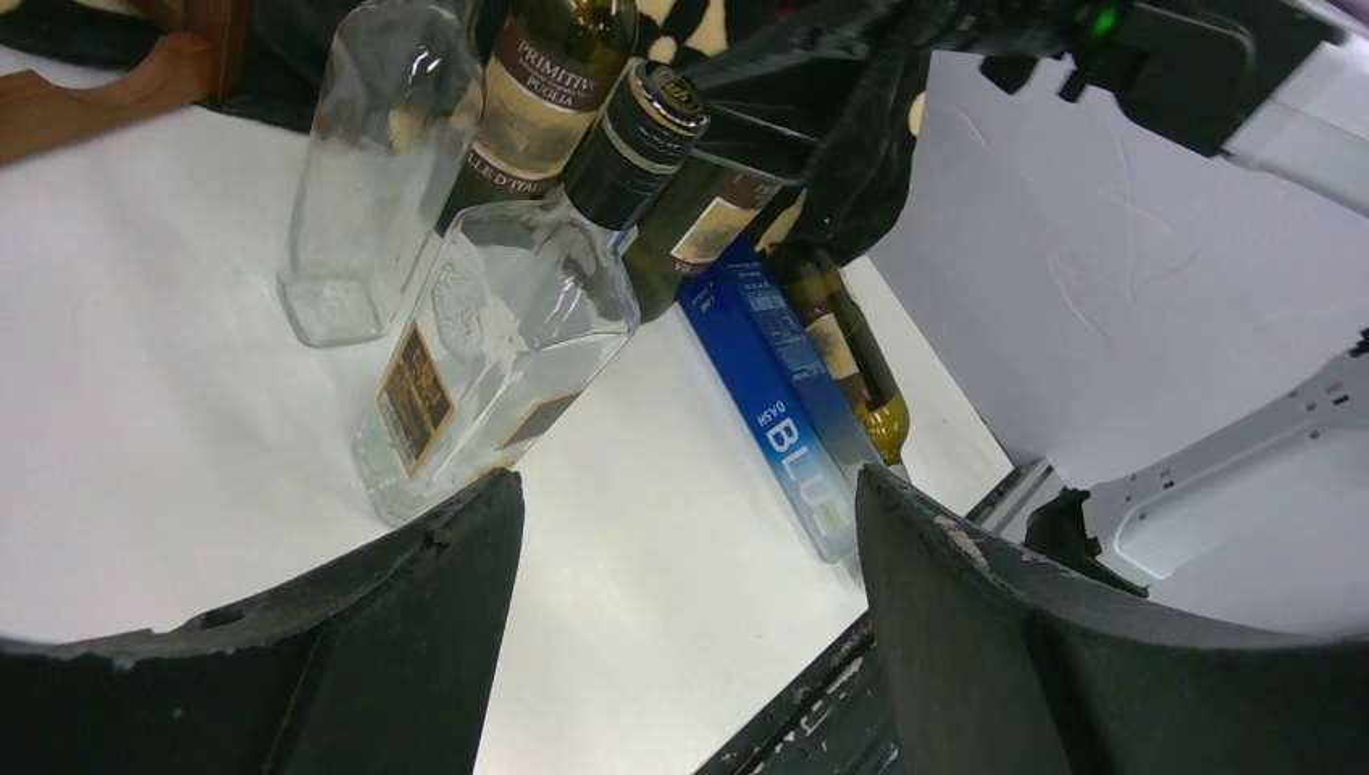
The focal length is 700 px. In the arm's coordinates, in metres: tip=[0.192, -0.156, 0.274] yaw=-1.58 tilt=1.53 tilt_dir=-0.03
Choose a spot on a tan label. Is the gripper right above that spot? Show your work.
Tan label: at (544, 92)
Where the gripper would land: (393, 717)
Offset right in the image ≈ -0.026 m (measured in the arm's xy plane; from this camera angle, the point appears right of the landing spot)
Offset up in the image ≈ 0.300 m
Image right, in the arm's axes = (cos(yaw), sin(yaw)) = (cos(-1.58), sin(-1.58)) = (-0.009, -1.000)
Image up, in the arm's axes = (-sin(yaw), cos(yaw)) = (1.000, -0.009)
Move = offset right × image right + offset up × image up = -0.026 × (-0.009, -1.000) + 0.300 × (1.000, -0.009) = (0.300, 0.023) m
Goal = tip + move = (0.192, -0.156) + (0.300, 0.023) = (0.492, -0.133) m
Distance to move = √(0.300² + 0.023²) = 0.301 m
Lined up (within 0.02 m)? 0.301 ≥ 0.02, so no
